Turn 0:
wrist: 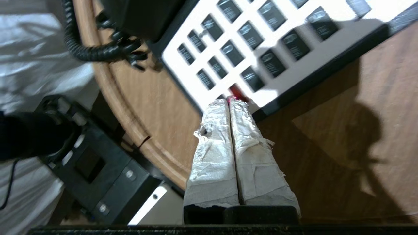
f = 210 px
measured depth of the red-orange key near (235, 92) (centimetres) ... 14
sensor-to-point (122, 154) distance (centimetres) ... 41
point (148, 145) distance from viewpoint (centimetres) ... 22
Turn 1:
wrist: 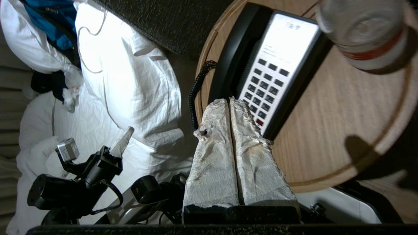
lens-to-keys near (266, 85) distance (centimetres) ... 35
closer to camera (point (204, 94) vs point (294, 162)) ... point (294, 162)
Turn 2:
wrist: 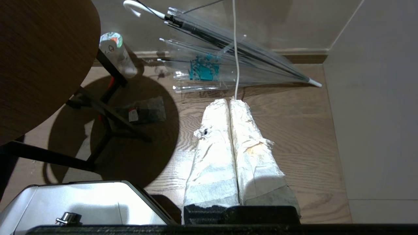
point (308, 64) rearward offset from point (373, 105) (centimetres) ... 30
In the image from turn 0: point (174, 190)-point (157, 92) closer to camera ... point (157, 92)
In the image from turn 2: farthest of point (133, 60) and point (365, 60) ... point (133, 60)
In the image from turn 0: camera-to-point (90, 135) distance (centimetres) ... 42
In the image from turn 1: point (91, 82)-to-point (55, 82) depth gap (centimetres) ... 52
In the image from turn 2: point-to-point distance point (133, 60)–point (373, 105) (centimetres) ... 84
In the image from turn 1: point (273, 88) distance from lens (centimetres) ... 34
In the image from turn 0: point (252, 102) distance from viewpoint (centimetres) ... 13
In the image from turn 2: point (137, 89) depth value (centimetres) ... 86
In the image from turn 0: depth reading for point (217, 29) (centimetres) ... 13
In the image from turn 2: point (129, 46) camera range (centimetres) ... 82
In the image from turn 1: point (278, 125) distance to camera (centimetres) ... 38
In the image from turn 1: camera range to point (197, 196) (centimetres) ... 7
